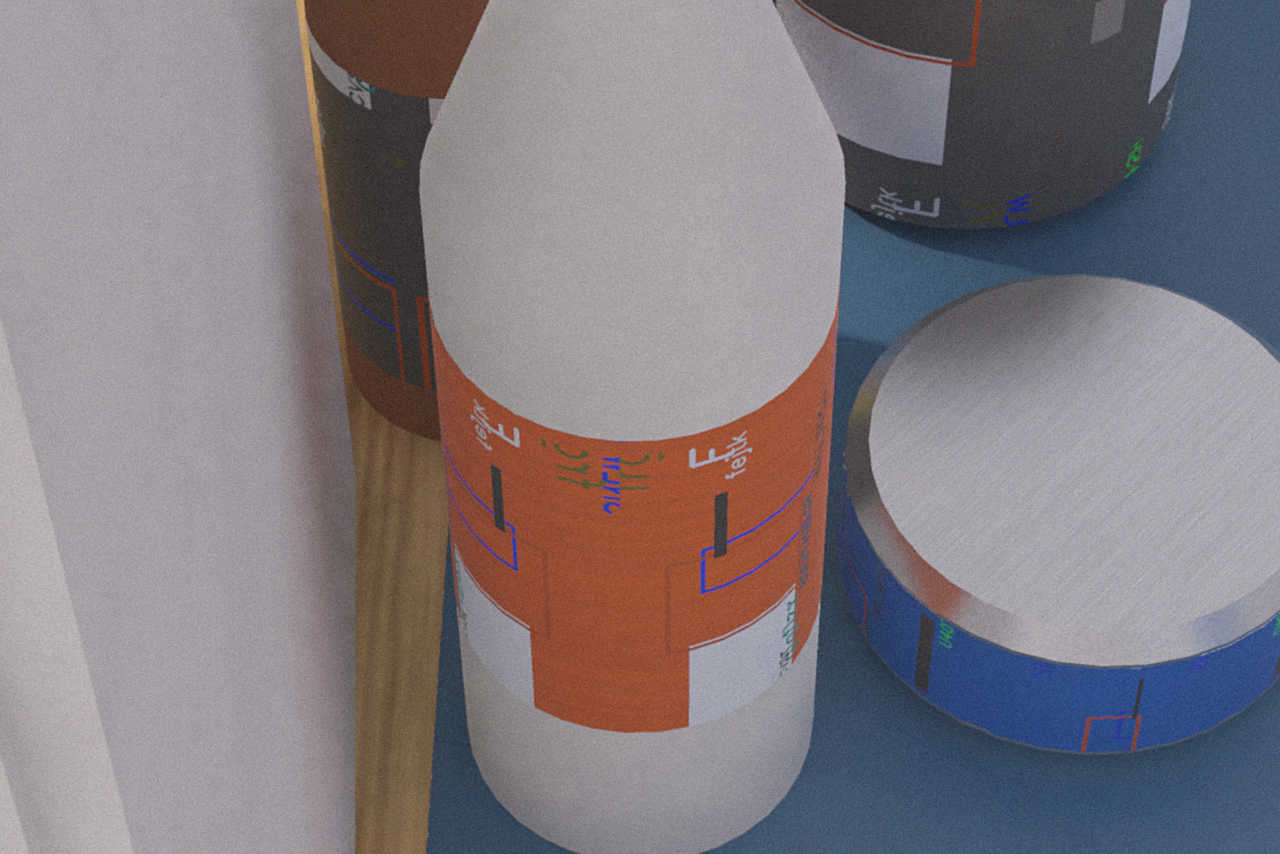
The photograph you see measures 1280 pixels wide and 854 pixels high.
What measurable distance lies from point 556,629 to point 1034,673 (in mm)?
89

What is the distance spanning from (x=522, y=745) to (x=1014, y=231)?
16.5 centimetres

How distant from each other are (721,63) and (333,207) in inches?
6.44

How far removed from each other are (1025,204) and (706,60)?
0.213 meters

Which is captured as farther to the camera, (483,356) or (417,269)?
(417,269)

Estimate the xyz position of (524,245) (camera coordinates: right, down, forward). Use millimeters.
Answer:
(-16, -24, 443)

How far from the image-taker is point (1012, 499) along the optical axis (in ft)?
1.827

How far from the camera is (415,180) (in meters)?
0.553

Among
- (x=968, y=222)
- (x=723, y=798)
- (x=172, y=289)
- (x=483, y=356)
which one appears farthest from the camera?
(x=968, y=222)

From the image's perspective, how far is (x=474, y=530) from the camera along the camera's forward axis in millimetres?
502

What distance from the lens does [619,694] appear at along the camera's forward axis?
1.687 feet

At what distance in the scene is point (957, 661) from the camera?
0.553 m

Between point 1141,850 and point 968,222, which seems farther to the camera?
point 968,222

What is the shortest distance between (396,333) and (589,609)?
108 mm

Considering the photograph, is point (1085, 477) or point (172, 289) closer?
point (172, 289)

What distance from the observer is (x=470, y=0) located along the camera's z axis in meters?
0.523

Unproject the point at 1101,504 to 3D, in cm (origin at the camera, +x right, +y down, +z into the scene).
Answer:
(7.8, 1.3, 55.6)

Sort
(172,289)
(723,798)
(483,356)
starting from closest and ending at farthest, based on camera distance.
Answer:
(172,289) < (483,356) < (723,798)

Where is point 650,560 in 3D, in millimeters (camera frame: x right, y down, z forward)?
(2, 20, 486)

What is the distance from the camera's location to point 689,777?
535mm

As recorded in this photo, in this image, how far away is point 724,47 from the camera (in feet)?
1.406

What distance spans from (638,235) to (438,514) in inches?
6.71

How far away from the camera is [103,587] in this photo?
266 mm
